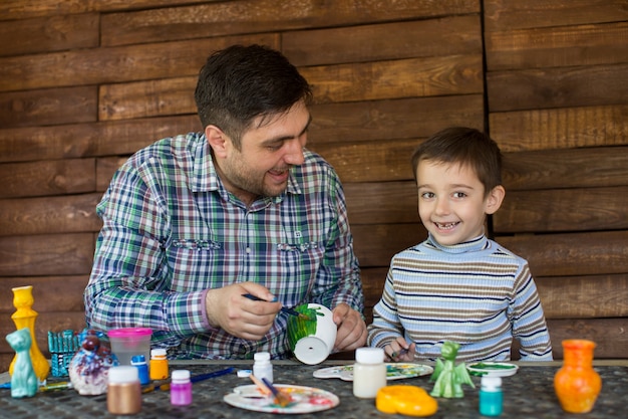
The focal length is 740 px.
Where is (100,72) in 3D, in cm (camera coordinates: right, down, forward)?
(-83, -53, 287)

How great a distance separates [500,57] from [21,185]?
188 cm

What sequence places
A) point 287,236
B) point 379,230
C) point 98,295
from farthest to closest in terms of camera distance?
1. point 379,230
2. point 287,236
3. point 98,295

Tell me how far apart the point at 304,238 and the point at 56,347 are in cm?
90

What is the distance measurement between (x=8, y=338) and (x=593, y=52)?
2081 millimetres

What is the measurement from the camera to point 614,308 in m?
2.47

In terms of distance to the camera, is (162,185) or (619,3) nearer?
(162,185)

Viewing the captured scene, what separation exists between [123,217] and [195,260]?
0.78 ft

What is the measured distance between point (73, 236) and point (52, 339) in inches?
53.8

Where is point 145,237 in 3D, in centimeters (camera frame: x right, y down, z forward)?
(-46, 8, 201)

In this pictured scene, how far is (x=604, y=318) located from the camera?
2479 millimetres

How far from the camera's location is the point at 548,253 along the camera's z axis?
252 cm

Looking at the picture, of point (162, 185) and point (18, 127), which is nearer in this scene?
point (162, 185)

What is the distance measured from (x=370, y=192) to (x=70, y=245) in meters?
1.17

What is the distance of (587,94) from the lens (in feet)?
8.29

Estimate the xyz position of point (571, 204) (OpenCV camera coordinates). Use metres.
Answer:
(0.88, -0.02, 2.52)

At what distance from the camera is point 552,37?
8.39 ft

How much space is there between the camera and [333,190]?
7.73 ft

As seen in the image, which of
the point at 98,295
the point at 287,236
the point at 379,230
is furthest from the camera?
the point at 379,230

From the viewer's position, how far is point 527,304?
1.91 metres

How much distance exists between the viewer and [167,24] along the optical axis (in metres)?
2.83

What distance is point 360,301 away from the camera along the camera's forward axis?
2262 mm

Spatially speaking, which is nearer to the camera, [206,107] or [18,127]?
[206,107]
